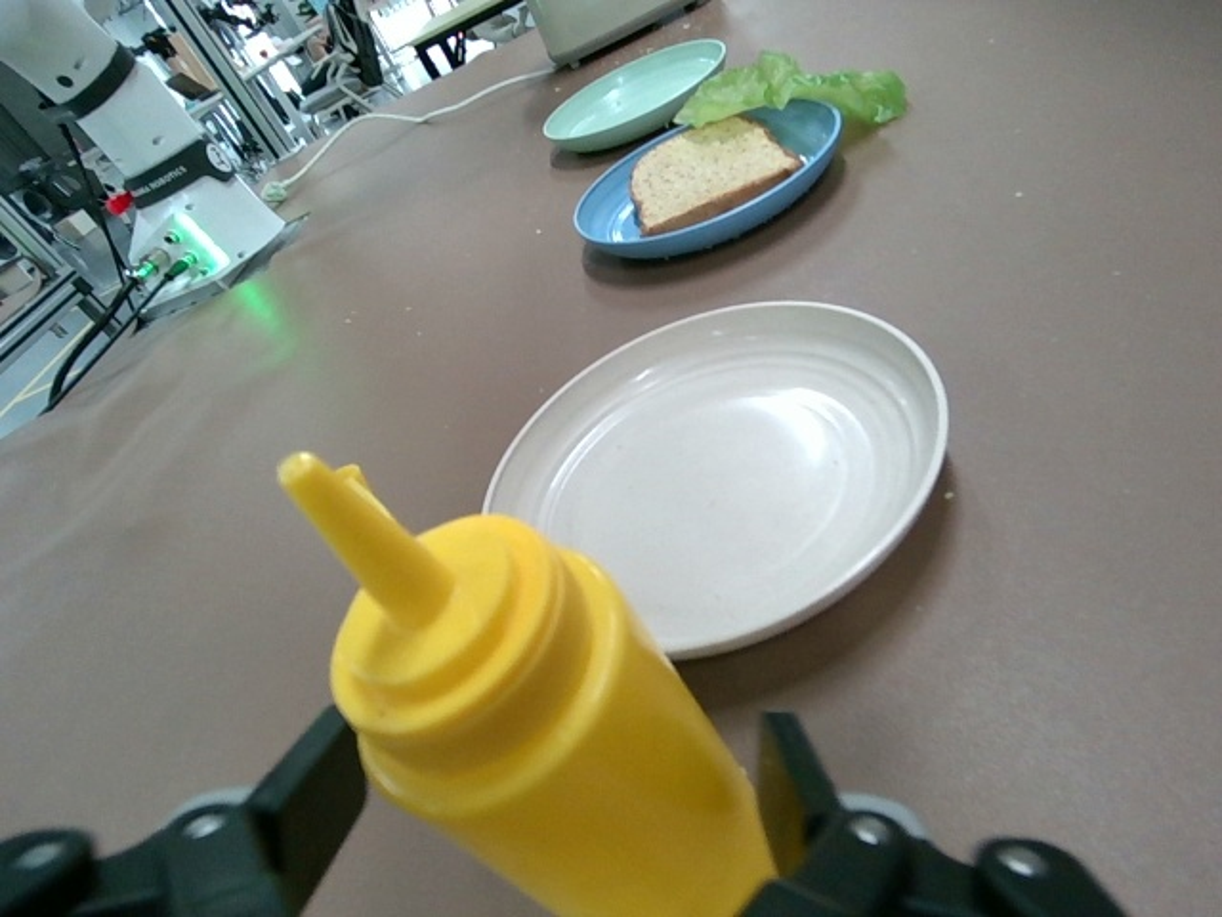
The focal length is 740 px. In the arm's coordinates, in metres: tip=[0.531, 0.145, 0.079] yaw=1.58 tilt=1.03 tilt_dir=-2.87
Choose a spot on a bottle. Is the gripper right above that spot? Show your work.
Bottle: at (545, 715)
Where the gripper would land: (691, 863)
Gap right in the picture ≈ 0.026 m (as if seen from straight overhead; perspective puts the point's pixel left of the landing spot)
Gap up in the picture ≈ -0.032 m (as if seen from straight overhead; perspective puts the point's pixel above the landing spot)
Picture right, in the arm's axes = (cos(yaw), sin(yaw)) = (cos(1.58), sin(1.58)) = (-0.009, 1.000)
Picture up, in the arm's axes = (-sin(yaw), cos(yaw)) = (-1.000, -0.009)
Move = gap right × picture right + gap up × picture up = 0.026 × (-0.009, 1.000) + (-0.032) × (-1.000, -0.009) = (0.032, 0.026) m
New position = tip + move = (0.531, 0.145) + (0.032, 0.026) = (0.563, 0.171) m
Length of the move = √(0.032² + 0.026²) = 0.041 m
Lined up (within 0.02 m)? 0.041 ≥ 0.02, so no
